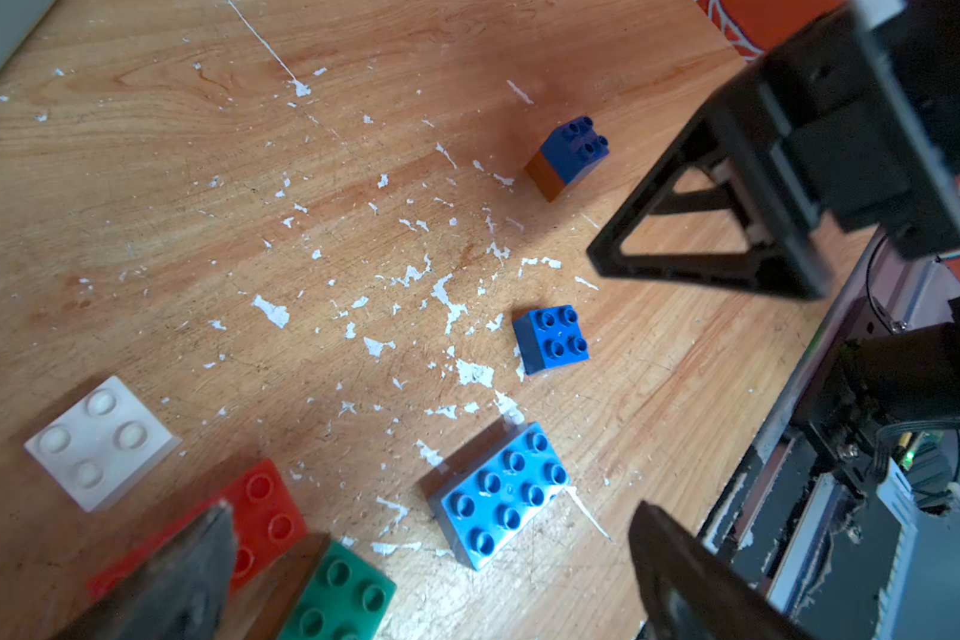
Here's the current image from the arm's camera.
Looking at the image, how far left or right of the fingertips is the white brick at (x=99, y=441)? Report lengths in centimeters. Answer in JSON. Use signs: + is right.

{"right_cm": -11.8}

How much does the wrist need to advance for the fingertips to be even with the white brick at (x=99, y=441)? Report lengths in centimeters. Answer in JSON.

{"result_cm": 4.5}

